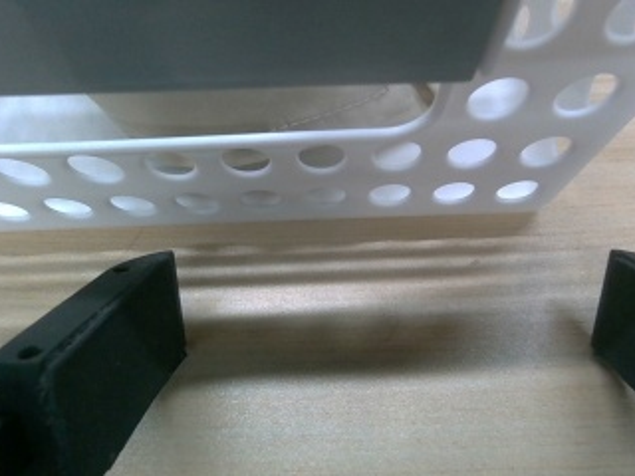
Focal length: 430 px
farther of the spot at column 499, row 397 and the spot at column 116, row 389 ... the spot at column 499, row 397
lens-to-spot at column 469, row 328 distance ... 10 cm
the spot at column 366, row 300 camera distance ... 10 cm
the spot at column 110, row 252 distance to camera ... 11 cm
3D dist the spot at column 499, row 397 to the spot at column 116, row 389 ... 7 cm
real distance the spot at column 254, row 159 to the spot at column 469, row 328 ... 6 cm
